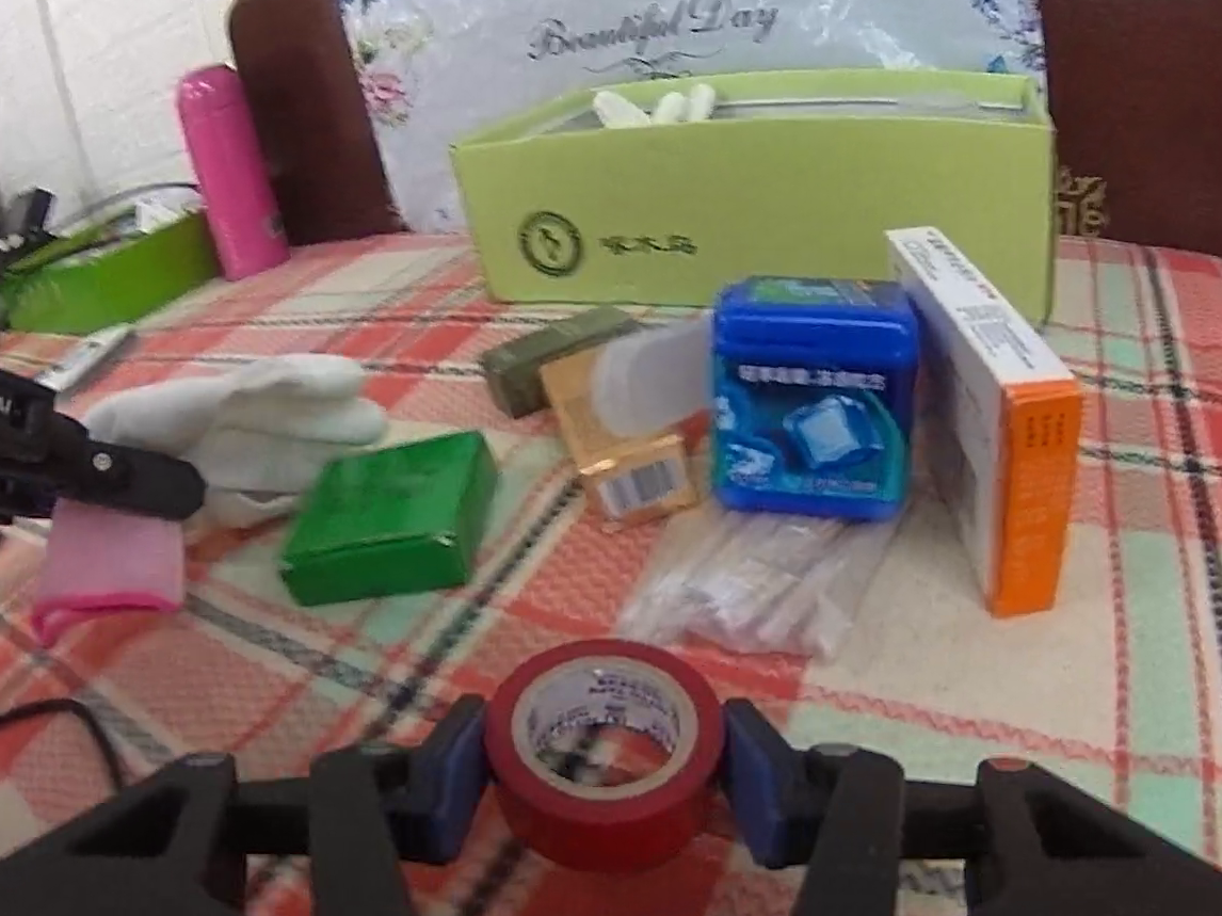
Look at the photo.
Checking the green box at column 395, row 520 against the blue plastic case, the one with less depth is the blue plastic case.
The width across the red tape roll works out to four centimetres.
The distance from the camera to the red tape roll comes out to eleven centimetres.
